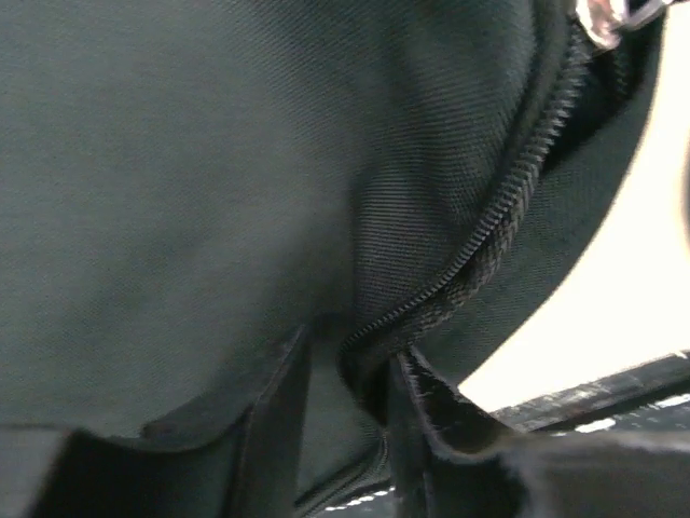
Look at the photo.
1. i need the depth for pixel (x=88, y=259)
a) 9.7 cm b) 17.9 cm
b
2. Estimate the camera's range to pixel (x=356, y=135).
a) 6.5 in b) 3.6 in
a
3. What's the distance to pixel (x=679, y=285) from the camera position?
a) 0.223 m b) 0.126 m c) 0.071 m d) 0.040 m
a
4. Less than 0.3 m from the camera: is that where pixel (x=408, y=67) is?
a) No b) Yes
b
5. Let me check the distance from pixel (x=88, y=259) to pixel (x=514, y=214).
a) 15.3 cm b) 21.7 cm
a
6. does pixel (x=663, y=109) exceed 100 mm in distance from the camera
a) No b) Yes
b
